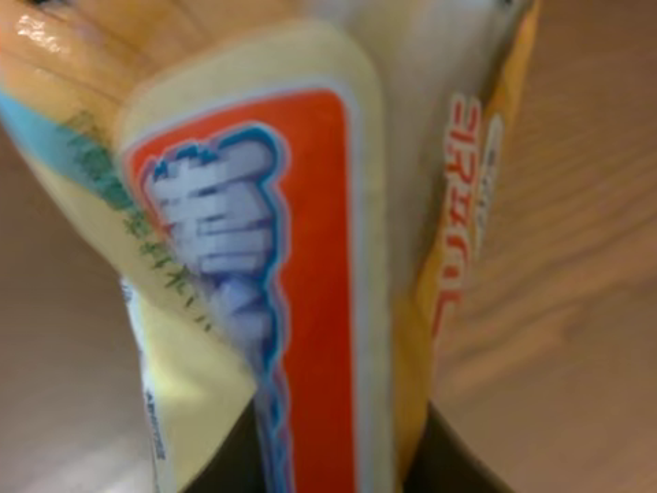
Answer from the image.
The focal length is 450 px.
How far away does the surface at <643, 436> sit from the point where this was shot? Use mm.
Approx. 315 mm

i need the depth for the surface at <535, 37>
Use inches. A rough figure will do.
Approx. 11 in

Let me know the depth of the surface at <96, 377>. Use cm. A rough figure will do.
Approx. 21 cm

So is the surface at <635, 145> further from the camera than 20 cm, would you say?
Yes

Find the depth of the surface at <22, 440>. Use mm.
Approx. 202 mm

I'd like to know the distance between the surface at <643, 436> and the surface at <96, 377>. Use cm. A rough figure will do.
Approx. 36 cm

